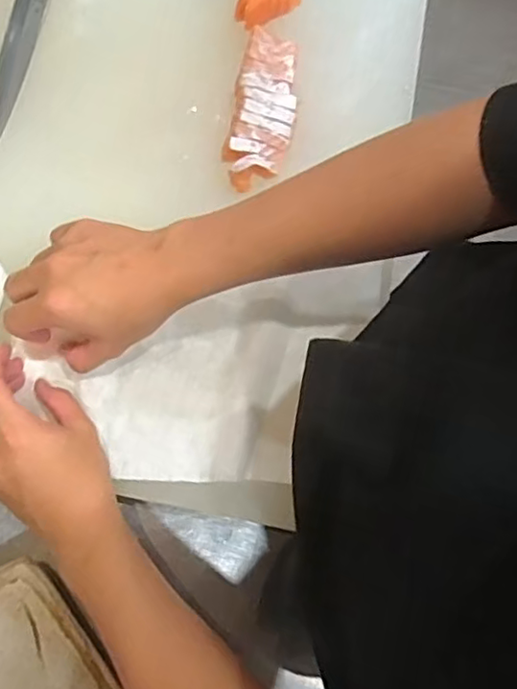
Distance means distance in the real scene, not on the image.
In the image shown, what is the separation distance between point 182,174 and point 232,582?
0.324m

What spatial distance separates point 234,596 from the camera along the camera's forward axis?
481mm

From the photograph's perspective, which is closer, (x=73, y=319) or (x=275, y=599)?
(x=73, y=319)

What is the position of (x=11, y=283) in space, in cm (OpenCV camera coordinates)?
(-17.9, -4.3, 41.4)

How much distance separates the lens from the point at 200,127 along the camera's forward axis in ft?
1.659

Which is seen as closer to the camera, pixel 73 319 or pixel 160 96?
pixel 73 319

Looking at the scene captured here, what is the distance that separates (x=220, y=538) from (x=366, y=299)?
0.220 metres

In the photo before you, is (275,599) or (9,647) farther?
(275,599)

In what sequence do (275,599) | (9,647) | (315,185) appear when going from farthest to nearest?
(275,599) → (9,647) → (315,185)

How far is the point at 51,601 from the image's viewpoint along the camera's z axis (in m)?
0.427

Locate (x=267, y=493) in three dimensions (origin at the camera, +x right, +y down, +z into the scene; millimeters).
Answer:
(1, 110, 464)

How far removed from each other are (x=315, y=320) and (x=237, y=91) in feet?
0.663

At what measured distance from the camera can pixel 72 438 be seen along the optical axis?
1.294 ft

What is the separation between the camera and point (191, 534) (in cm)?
48.1

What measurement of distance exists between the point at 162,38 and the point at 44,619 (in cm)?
48.3

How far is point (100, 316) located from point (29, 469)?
0.108 meters

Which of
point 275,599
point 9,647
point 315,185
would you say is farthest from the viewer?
point 275,599

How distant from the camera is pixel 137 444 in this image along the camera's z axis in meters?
0.454

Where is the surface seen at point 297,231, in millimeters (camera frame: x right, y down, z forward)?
(19, -68, 368)

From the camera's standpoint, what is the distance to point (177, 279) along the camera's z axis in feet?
1.262

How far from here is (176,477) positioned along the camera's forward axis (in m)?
0.454

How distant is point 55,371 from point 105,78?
0.257 meters

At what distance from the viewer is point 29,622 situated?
1.413 ft
